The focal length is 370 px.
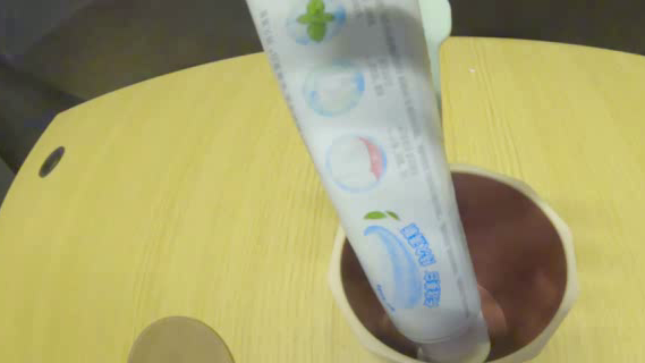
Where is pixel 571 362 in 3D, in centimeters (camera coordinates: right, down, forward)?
(11.8, 9.7, 13.0)

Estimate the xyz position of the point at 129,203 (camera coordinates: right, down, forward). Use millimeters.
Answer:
(-161, 9, 277)

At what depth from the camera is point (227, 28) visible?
1.311 feet

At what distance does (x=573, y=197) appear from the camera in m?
0.195

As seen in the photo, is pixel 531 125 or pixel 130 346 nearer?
pixel 130 346

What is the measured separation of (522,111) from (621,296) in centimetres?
17.4

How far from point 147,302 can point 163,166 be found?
0.130 meters

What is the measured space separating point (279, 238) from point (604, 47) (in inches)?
16.52

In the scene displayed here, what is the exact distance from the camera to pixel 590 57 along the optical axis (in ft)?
0.997

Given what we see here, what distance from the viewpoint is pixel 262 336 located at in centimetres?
18.0

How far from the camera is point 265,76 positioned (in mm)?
352

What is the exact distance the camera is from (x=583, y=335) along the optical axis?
0.137 meters

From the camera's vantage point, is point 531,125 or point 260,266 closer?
point 260,266

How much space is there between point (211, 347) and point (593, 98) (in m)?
0.356

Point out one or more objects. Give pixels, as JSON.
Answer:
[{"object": "cup", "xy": [527, 258]}, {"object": "toothbrush", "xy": [433, 23]}, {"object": "toothpaste", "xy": [367, 148]}]

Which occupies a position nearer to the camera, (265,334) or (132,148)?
(265,334)

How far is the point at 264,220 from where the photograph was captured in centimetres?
23.1

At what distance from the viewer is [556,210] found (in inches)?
7.54
